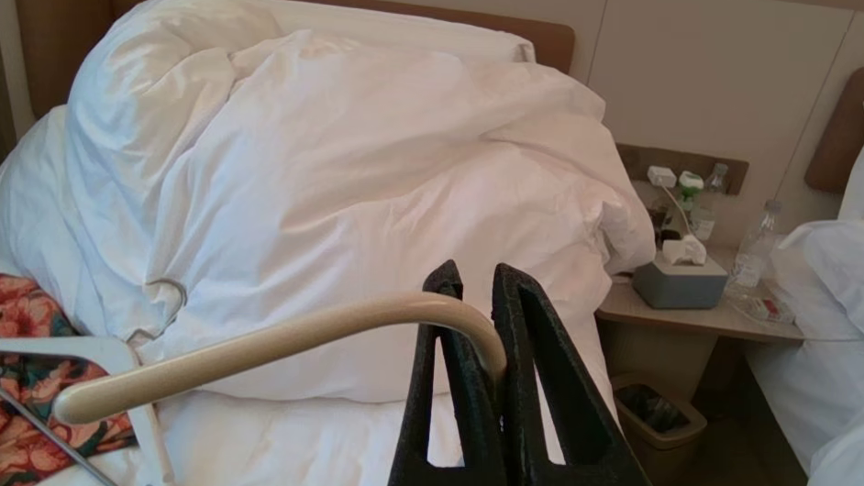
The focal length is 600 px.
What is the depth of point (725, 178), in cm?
151.2
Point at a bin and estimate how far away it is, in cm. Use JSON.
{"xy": [662, 424], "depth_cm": 139.4}
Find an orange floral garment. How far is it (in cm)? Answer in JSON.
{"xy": [10, 458], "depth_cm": 65.5}
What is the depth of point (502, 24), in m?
1.37
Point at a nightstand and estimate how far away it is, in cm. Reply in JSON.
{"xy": [659, 341], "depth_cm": 140.6}
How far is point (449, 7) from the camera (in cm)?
138.5
